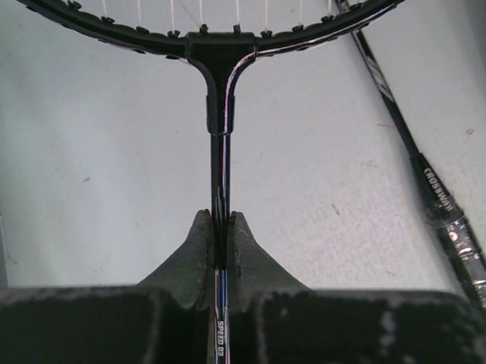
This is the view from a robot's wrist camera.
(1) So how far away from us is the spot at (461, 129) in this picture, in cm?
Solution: ~25.5 cm.
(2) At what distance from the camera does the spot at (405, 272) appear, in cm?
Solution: ~28.4 cm.
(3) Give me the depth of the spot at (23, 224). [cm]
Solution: ~25.4 cm.
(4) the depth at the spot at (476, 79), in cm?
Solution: ~24.6 cm.
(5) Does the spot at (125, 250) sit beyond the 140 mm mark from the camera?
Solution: Yes.
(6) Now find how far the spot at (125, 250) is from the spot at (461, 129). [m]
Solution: ~0.249 m.
